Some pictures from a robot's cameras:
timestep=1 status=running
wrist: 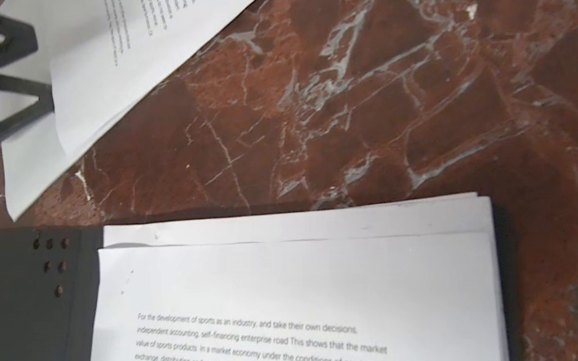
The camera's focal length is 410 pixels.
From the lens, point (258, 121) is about 0.229 metres away.
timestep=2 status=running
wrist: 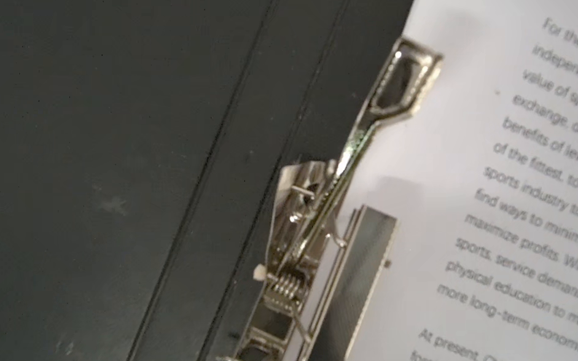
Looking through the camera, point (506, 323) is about 0.116 metres away.
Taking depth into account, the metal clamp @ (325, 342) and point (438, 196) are 0.049 metres apart.
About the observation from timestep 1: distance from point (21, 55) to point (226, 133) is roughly 0.122 metres
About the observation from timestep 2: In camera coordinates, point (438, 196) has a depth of 0.116 metres.
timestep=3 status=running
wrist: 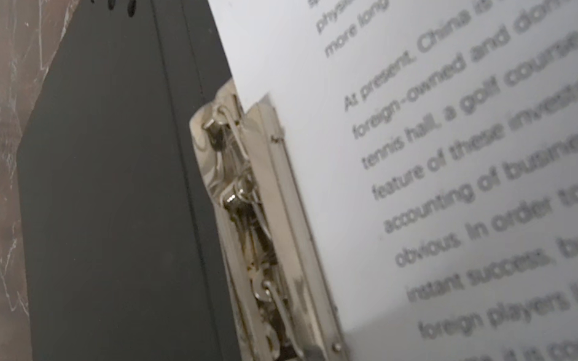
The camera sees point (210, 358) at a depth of 0.130 metres.
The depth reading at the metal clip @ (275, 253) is 0.100 metres.
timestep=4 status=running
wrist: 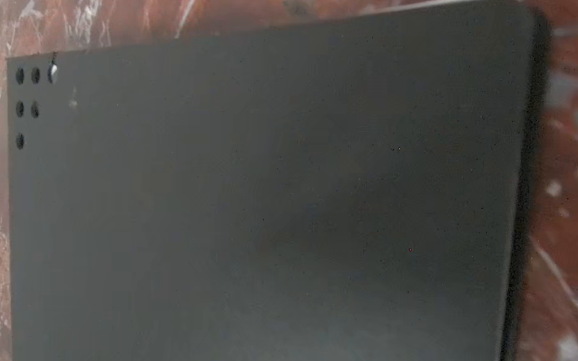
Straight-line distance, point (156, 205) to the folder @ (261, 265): 0.052 metres.
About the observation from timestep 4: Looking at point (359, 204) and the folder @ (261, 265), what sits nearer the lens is point (359, 204).
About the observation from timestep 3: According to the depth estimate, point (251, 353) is 0.104 metres from the camera.
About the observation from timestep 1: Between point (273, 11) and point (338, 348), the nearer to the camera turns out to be point (338, 348).
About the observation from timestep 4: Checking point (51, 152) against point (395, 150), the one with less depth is point (395, 150).
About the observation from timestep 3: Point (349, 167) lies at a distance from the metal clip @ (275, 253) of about 0.028 metres.
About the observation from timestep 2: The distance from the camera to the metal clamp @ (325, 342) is 0.115 metres.
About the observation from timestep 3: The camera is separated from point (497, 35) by 0.066 metres.
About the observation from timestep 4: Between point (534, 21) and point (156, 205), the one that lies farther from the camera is point (156, 205).
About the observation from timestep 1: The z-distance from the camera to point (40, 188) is 0.313 metres.
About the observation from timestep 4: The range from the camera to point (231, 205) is 0.133 metres.
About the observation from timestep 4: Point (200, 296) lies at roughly 0.143 metres from the camera.
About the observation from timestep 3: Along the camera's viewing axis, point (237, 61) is 0.115 metres out.
